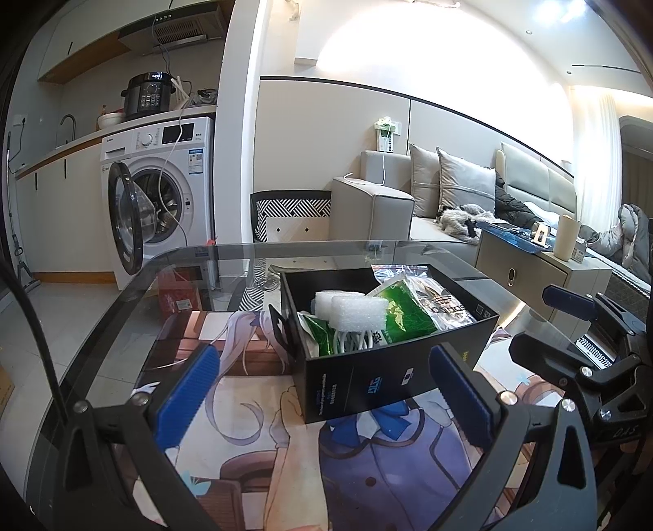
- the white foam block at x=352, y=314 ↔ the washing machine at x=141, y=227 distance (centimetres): 91.8
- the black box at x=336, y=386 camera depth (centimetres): 15.5
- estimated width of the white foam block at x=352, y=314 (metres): 0.025
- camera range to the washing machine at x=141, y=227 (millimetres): 737
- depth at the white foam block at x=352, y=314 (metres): 0.168
